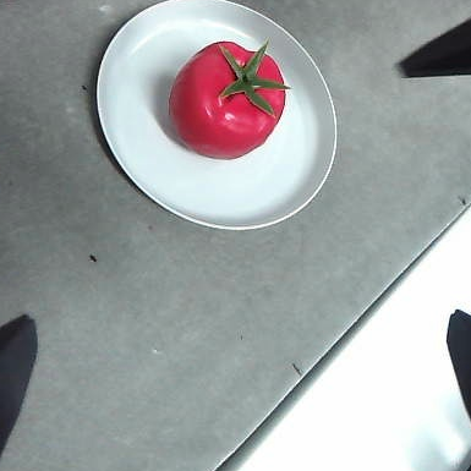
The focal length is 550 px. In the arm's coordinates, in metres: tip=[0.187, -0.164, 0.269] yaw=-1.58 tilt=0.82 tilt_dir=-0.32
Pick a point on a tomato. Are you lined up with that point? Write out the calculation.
Tomato: at (225, 102)
Where the gripper would land, going straight down: (118, 399)
Error right in the image ≈ 0.043 m
Error up in the image ≈ 0.175 m
Image right, in the arm's axes = (cos(yaw), sin(yaw)) = (cos(-1.58), sin(-1.58)) = (-0.009, -1.000)
Image up, in the arm's axes = (-sin(yaw), cos(yaw)) = (1.000, -0.009)
Move = error right · image right + error up · image up = 0.043 · (-0.009, -1.000) + 0.175 · (1.000, -0.009) = (0.175, -0.045) m
Goal = tip + move = (0.187, -0.164) + (0.175, -0.045) = (0.362, -0.209) m
Distance to move = √(0.175² + (-0.045)²) = 0.181 m
Lined up (within 0.02 m)? 0.181 ≥ 0.02, so no
